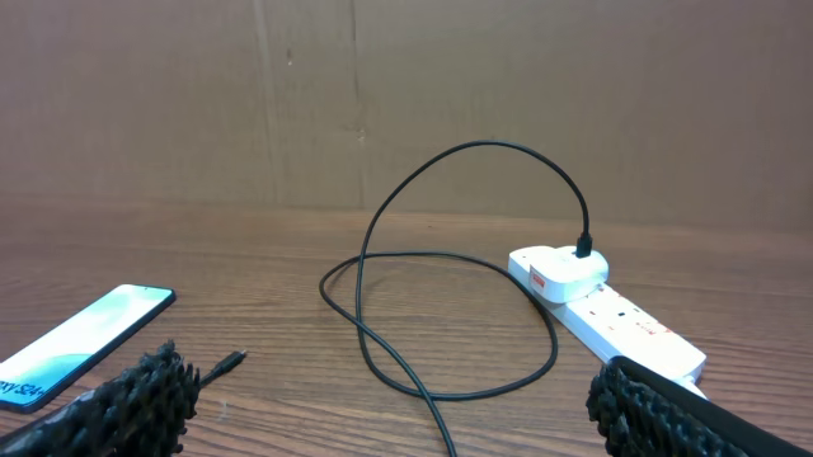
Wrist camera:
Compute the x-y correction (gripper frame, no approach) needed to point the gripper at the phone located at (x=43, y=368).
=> You'd move 30.4 centimeters left and 18.1 centimeters down.
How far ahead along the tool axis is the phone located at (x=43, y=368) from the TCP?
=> About 18.9 centimeters.
